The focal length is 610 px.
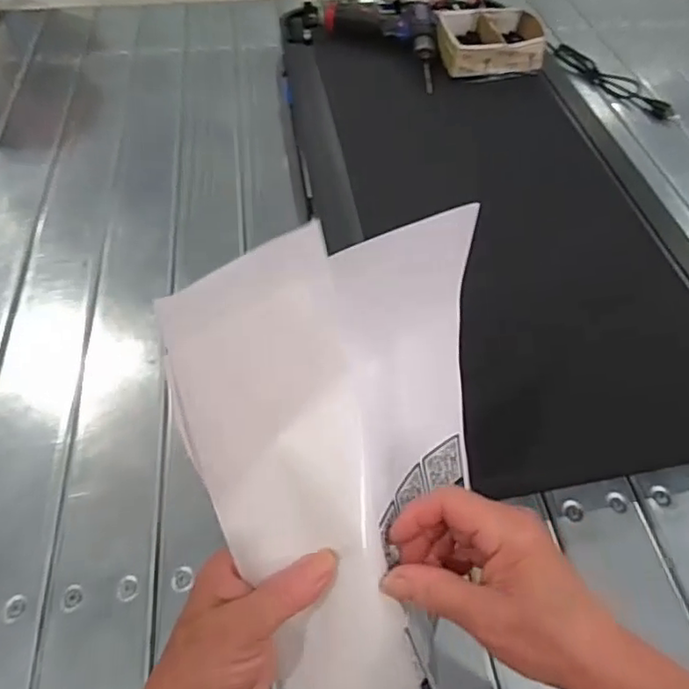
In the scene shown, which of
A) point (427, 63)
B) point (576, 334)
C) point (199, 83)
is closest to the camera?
point (576, 334)

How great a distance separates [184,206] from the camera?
0.955m

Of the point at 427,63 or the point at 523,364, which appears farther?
the point at 427,63

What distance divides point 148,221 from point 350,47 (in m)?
0.522

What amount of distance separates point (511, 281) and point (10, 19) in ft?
4.752

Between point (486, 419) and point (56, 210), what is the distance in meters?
0.718

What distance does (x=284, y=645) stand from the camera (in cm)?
33.1

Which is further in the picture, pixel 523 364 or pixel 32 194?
pixel 32 194

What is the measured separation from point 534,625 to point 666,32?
4.987ft

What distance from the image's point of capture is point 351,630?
320 millimetres

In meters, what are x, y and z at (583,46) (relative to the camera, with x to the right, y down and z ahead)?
(0.536, -0.671, 1.281)

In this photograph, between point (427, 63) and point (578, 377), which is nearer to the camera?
point (578, 377)

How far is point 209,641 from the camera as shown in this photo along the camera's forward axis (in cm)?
29.6

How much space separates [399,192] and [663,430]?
0.437 metres

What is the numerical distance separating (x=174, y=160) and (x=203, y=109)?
6.10 inches

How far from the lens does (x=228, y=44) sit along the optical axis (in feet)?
4.248

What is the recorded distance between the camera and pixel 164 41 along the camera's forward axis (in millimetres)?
1292

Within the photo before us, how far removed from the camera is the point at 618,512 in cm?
65.0

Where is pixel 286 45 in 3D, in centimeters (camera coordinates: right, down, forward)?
(-11.3, -59.1, 115.5)

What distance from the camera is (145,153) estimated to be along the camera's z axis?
103.9cm

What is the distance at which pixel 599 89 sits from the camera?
1174 millimetres

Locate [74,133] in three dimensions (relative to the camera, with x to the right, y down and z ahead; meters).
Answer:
(-0.481, -0.381, 1.085)

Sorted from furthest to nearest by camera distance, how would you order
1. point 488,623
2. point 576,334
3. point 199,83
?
point 199,83 → point 576,334 → point 488,623
